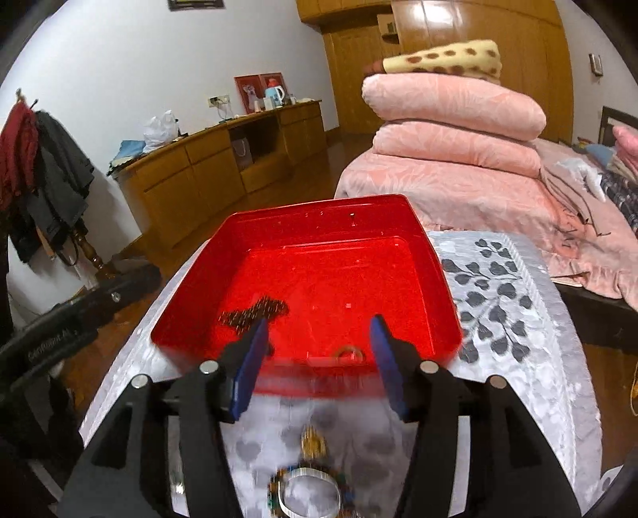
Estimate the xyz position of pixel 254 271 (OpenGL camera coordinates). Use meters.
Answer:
(-0.090, -0.014, -0.332)

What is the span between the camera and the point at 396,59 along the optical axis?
613 mm

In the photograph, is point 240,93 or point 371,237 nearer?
point 371,237

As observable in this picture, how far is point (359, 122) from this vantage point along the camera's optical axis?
337.0cm

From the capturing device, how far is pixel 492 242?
29.0cm

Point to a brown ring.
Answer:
(351, 350)

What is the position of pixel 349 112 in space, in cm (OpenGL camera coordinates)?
(46.3, 236.5, -334.7)

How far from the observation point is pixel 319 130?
247.5 cm

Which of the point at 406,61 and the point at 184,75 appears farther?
the point at 184,75

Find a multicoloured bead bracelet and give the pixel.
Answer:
[309,494]

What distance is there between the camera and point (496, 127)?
53.3 centimetres

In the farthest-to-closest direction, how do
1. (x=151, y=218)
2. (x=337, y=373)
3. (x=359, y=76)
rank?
1. (x=359, y=76)
2. (x=151, y=218)
3. (x=337, y=373)

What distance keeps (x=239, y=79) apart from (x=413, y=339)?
2685mm

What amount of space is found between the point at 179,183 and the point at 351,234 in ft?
4.670

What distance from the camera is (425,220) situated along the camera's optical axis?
64.1cm

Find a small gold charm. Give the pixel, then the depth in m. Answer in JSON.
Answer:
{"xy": [313, 440], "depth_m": 0.150}

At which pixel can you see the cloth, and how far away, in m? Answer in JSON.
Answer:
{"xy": [499, 279], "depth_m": 0.239}

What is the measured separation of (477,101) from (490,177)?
0.248 meters

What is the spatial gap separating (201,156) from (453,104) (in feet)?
4.866

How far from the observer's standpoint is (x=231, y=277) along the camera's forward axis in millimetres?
321

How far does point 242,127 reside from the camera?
70.43 inches

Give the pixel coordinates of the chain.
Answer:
(255, 313)
